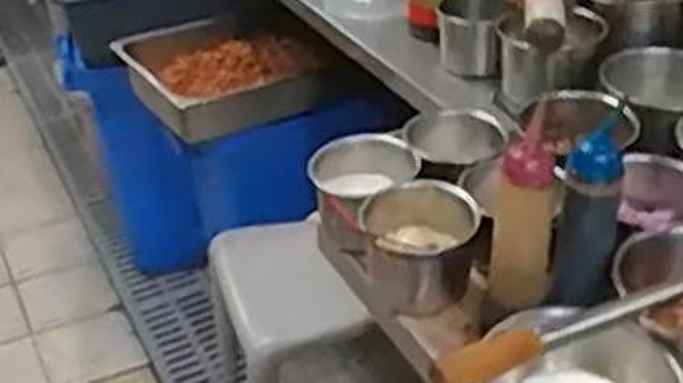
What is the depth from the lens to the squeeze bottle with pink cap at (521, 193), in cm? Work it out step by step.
Opposite edges: (541, 98), (523, 309)
Actual size across the line of sight ≈ 19.9 cm
Apparent size = √((541 - 523)² + (309 - 98)²) = 212 px
Focal length ≈ 1000 px
Distance = focal length · actual size / apparent size = 1000 · 19.9 / 212 = 93.9 cm
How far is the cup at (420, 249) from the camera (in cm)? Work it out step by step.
Opposite edges: (419, 179), (419, 318)
Actual size across the line of sight ≈ 14.6 cm
Apparent size = 318 - 179 = 139 px
Distance = focal length · actual size / apparent size = 1000 · 14.6 / 139 = 105.0 cm
